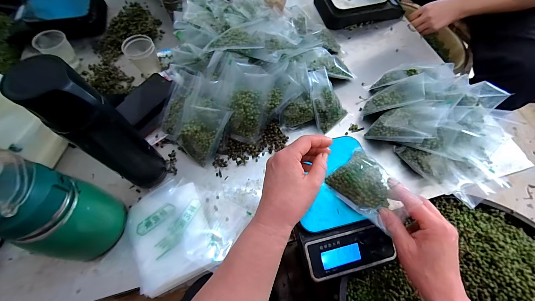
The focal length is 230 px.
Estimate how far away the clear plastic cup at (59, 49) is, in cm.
54.5
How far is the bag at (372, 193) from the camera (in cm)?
35.6
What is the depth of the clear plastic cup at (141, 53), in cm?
52.7
